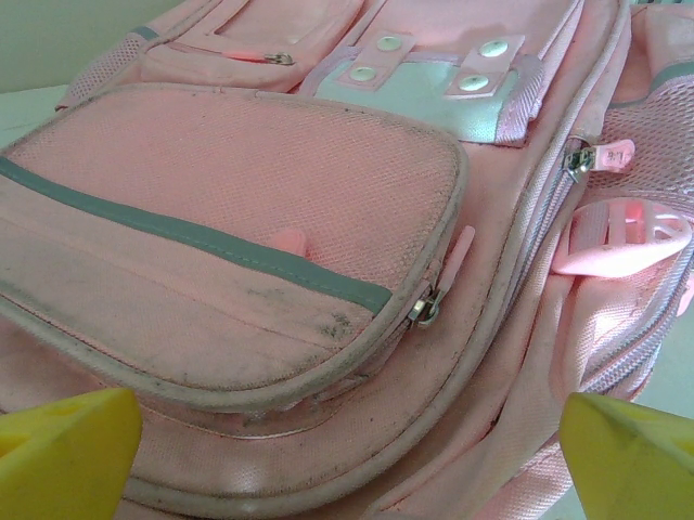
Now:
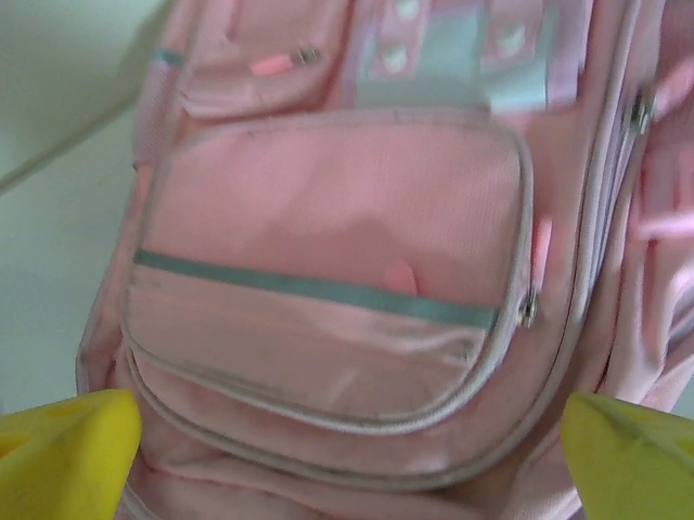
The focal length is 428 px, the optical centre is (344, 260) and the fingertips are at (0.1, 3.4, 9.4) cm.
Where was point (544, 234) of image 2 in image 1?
[465, 240]
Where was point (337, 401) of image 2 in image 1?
[141, 349]
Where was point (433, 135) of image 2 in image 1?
[376, 128]
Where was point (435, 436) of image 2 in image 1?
[257, 448]
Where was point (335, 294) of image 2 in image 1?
[207, 242]
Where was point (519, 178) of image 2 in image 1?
[453, 177]
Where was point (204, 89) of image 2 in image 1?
[168, 55]
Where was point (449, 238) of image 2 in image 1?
[359, 216]
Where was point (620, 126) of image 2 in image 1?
[561, 167]
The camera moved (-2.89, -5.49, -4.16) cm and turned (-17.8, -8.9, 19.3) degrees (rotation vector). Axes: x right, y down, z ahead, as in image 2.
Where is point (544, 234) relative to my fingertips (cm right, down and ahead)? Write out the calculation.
In image 1: (465, 240)
Lens distortion: small
With the camera's turn undone = (465, 240) rotated by (17.8, 8.9, -19.3) degrees = (514, 38)
Disparity in y = 38 - 234 = -196 px
Pixels from centre = 38 - 260 = -222 px
Depth = (focal length · move down - pixels from centre · move ahead) / disparity = (428 · (-5.49) - (-222) · (-4.16)) / (-196) = (-2349.72 - 923.52) / (-196) = -3273.24 / (-196) = 16.7 cm
Right of the camera = (x - centre x) · depth / focal length = (544 - 344) · 16.7 / 428 = 7.8 cm
Down from the camera = (y - centre y) · depth / focal length = (234 - 260) · 16.7 / 428 = -1.0 cm
From the fingertips = (right, down, depth) - fingertips = (7.8, -1.0, 16.7) - (0.1, 3.4, 9.4) = (7.7, -4.4, 7.3) cm
Would closing now pinch that exact spot? no
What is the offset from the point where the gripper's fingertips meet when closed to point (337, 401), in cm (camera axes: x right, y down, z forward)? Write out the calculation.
In image 1: (141, 349)
Lens distortion: small
With the camera's turn undone = (141, 349) rotated by (17.8, 8.9, -19.3) degrees = (237, 262)
Disparity in y = 262 - 401 = -139 px
Pixels from centre = 262 - 260 = 2 px
Depth = (focal length · move down - pixels from centre · move ahead) / disparity = (428 · (-5.49) - 2 · (-4.16)) / (-139) = (-2349.72 - (-8.32)) / (-139) = -2341.4 / (-139) = 16.8 cm
Right of the camera = (x - centre x) · depth / focal length = (337 - 344) · 16.8 / 428 = -0.3 cm
Down from the camera = (y - centre y) · depth / focal length = (401 - 260) · 16.8 / 428 = 5.5 cm
From the fingertips = (right, down, depth) - fingertips = (-0.3, 5.5, 16.8) - (0.1, 3.4, 9.4) = (-0.4, 2.1, 7.4) cm
Would closing now pinch that exact spot? no
